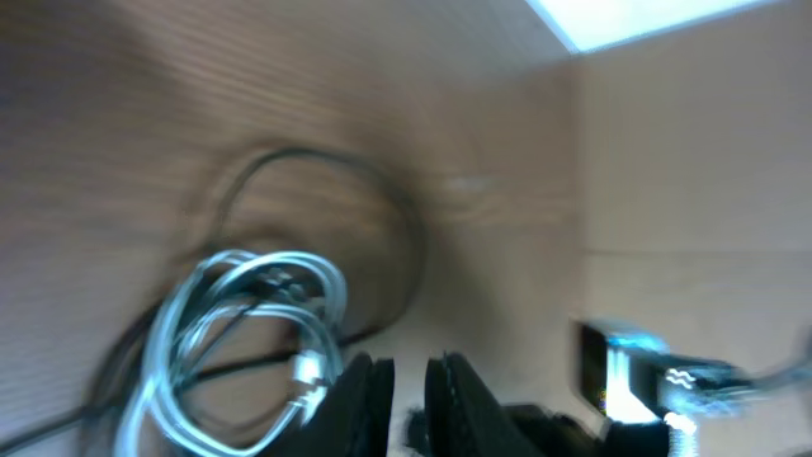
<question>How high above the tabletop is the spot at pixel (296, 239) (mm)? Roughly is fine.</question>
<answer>0</answer>
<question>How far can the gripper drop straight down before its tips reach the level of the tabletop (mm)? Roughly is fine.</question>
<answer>155</answer>
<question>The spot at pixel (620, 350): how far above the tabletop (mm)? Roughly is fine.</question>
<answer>179</answer>
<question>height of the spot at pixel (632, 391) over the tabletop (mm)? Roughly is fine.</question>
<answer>184</answer>
